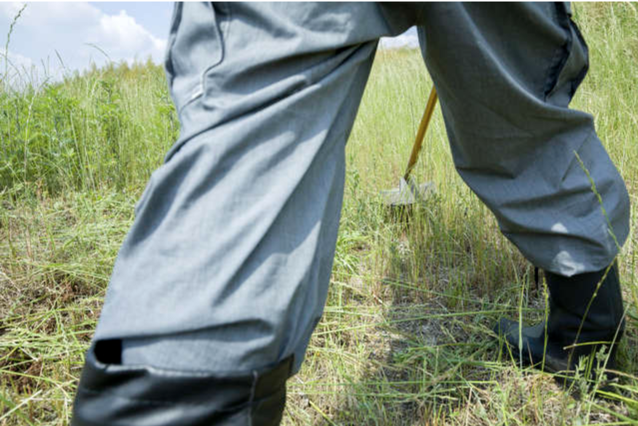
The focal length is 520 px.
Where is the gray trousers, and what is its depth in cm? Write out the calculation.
Position in the image: (290, 167)
Edge pixels: (118, 255), (585, 71)
Size in the image = sqrt((585 - 118)^2 + (255 - 71)^2) = 502 px
True size: about 75.8 cm
Distance = focal length * true size / size in the image = 520 * 75.8 / 502 = 78.5 cm
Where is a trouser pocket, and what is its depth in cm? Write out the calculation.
Position in the image: (566, 62)
Edge pixels: (561, 105), (566, 7)
Size in the image = sqrt((566 - 561)^2 + (105 - 7)^2) = 98 px
True size: about 18.3 cm
Distance = focal length * true size / size in the image = 520 * 18.3 / 98 = 97.1 cm
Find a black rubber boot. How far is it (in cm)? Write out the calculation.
Position in the image: (571, 323)
Edge pixels: (514, 359), (619, 291)
Size in the image = sqrt((619 - 514)^2 + (359 - 291)^2) = 125 px
True size: about 27.6 cm
Distance = focal length * true size / size in the image = 520 * 27.6 / 125 = 114.8 cm
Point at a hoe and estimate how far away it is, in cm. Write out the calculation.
Position in the image: (406, 181)
Edge pixels: (401, 205), (433, 86)
Size in the image = sqrt((433 - 401)^2 + (205 - 86)^2) = 123 px
True size: about 43.4 cm
Distance = focal length * true size / size in the image = 520 * 43.4 / 123 = 183.5 cm
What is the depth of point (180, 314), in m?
0.724
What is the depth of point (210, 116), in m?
0.767
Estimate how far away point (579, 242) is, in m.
1.044
